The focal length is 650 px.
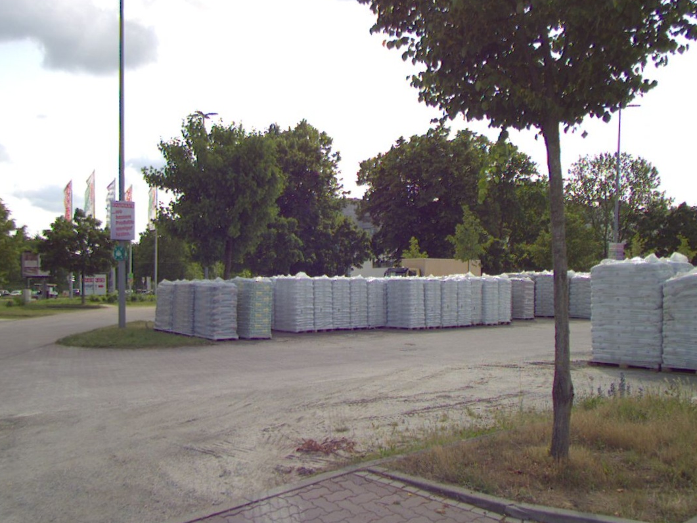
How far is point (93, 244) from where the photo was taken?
47.7 m

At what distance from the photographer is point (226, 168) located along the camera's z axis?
20893 millimetres

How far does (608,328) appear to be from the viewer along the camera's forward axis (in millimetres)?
12113

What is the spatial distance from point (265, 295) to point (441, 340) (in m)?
5.18

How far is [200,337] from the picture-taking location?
1678cm

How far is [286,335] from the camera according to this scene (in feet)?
64.6

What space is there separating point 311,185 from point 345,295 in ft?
177

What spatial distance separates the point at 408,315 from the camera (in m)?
23.0

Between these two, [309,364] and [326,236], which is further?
[326,236]

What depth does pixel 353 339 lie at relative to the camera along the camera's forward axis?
61.3ft

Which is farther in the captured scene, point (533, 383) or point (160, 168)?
point (160, 168)

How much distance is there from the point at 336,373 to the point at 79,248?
151 feet

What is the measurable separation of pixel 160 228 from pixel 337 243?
5201 centimetres

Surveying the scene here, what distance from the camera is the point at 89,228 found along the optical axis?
48.2 m

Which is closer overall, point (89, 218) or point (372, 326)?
point (372, 326)

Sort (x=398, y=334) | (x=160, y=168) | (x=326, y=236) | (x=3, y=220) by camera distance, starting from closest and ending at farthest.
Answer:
1. (x=398, y=334)
2. (x=160, y=168)
3. (x=3, y=220)
4. (x=326, y=236)

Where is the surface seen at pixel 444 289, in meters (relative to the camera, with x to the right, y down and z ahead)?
(3.42, 0.97, 24.04)

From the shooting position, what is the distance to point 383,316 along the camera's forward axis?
2361 centimetres

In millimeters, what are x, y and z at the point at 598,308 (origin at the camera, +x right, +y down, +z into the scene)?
(4493, 821, 12262)

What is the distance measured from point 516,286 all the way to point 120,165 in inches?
713

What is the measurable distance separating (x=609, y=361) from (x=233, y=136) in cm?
1458

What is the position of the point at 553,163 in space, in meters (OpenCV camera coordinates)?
(1.48, -0.69, 4.93)

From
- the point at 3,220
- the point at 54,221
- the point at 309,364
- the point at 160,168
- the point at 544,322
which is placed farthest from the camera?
the point at 54,221
